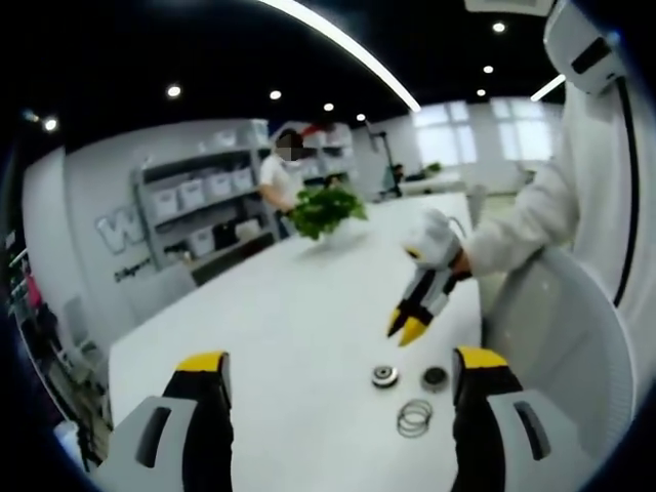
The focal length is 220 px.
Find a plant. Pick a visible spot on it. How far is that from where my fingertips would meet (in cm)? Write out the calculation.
Where the fingertips would meet: pixel (342, 354), depth ~ 11.6 cm
Plant: pixel (320, 210), depth ~ 91.9 cm
Forward = object depth - fingertip depth = 91.9 - 11.6 = 80.3 cm
Right of the fingertips ~ -7.1 cm
Down from the fingertips ~ -23.6 cm
Distance = sqrt(forward**2 + right**2 + down**2) = sqrt(80.3**2 + (-7.1)**2 + (-23.6)**2) = 84.0 cm
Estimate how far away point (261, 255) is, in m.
1.271
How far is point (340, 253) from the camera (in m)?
0.947
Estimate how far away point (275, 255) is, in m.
1.191
